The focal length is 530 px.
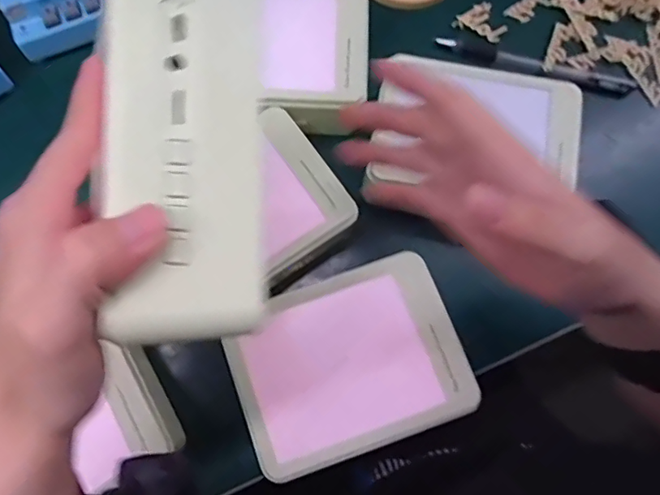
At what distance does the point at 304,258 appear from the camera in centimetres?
37.5

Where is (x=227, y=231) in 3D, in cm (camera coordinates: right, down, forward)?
(-3.6, -0.6, 18.0)

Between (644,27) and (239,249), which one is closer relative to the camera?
(239,249)

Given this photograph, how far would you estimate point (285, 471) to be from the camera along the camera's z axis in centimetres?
31.9

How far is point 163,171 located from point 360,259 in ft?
0.828

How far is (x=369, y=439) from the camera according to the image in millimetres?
334

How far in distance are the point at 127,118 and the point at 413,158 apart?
0.147 meters

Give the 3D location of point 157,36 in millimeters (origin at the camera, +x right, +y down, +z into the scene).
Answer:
(-59, -72, 172)

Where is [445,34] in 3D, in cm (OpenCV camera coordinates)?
(9.6, -17.9, 44.7)

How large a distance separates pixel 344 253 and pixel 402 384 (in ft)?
0.341

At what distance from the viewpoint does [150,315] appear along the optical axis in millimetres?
166

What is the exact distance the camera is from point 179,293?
0.560 feet

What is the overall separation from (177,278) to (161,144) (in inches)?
1.76

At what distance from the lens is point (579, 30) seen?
45.7 cm

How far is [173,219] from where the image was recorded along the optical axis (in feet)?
0.558

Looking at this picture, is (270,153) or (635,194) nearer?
(270,153)

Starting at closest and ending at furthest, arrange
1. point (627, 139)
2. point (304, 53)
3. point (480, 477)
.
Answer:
point (304, 53), point (627, 139), point (480, 477)

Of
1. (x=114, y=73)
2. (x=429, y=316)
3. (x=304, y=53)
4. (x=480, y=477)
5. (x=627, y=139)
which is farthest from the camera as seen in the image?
(x=480, y=477)

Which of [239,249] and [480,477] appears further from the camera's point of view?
[480,477]

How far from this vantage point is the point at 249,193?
18.5 cm

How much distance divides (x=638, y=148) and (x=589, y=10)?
126 mm

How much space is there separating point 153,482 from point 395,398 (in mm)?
175

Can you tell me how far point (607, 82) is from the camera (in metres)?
0.446
